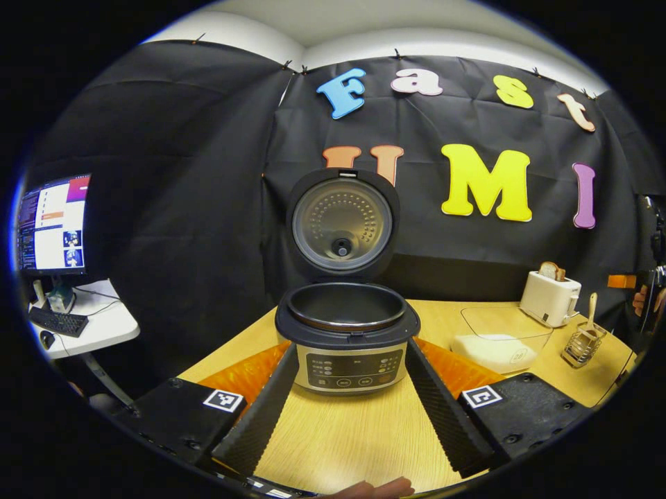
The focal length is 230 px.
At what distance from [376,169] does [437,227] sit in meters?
0.310

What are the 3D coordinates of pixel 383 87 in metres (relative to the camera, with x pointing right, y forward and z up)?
(0.189, 0.663, 0.775)

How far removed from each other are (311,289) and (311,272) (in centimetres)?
5.5

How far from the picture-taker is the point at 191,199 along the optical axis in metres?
0.656

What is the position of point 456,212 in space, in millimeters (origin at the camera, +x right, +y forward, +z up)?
(396, 621, 139)

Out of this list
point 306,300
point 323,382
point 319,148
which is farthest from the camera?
point 319,148

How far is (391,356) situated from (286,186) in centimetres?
76.9

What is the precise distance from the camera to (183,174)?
612mm

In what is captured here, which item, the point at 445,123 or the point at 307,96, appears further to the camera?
the point at 307,96

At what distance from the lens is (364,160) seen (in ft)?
2.380

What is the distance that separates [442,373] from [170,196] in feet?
2.808

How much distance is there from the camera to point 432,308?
0.631m

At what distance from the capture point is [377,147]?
27.72 inches

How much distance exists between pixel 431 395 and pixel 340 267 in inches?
13.02

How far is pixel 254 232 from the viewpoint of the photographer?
2.849ft

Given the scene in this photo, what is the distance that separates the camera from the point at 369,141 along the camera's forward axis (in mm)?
718

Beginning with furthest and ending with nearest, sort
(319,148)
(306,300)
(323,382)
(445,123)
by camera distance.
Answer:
(319,148), (445,123), (306,300), (323,382)

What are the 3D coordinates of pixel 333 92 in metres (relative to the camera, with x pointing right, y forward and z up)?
(-0.022, 0.761, 0.813)

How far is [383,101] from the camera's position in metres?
0.678

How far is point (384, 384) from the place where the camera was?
236mm

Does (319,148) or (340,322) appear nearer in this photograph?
(340,322)

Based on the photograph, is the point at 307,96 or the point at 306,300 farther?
the point at 307,96

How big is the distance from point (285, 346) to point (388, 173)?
2.330 ft
